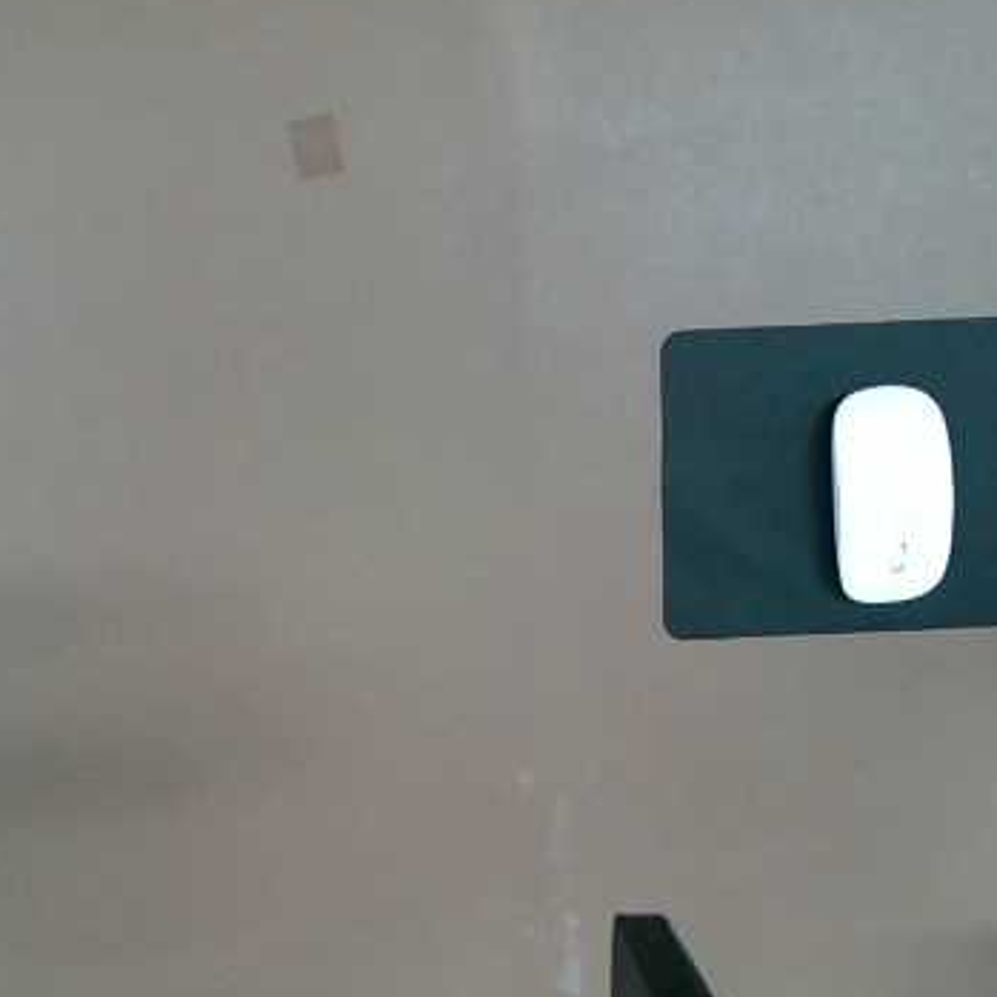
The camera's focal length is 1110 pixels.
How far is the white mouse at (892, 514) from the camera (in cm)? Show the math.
Actual size: about 11.1 cm
Endpoints: (892, 387), (892, 601)
Size in the image = 601 - 387 = 214 px
Depth = focal length * actual size / size in the image = 1110 * 11.1 / 214 = 57.6 cm
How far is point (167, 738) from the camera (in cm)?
60.5
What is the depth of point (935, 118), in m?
0.542
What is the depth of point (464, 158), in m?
0.549
